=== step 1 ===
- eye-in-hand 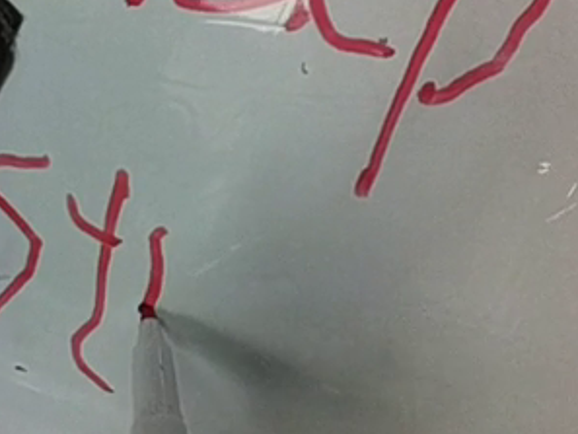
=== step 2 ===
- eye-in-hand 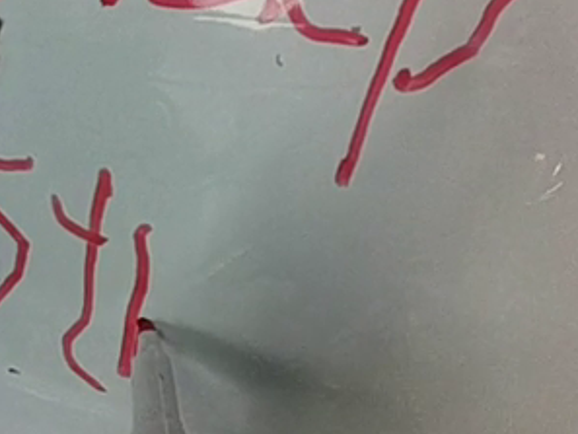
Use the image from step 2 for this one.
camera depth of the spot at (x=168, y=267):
13.8 cm
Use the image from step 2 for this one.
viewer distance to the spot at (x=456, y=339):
13.8 cm
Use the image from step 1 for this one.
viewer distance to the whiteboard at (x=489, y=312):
13.7 cm
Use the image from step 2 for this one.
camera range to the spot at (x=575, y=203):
12.4 cm
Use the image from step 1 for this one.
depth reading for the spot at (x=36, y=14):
12.0 cm
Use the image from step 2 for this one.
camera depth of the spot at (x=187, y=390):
15.1 cm
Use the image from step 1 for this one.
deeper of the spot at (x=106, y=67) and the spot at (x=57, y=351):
The spot at (x=57, y=351)
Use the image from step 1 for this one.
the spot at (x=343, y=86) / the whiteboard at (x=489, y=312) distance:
5.6 cm
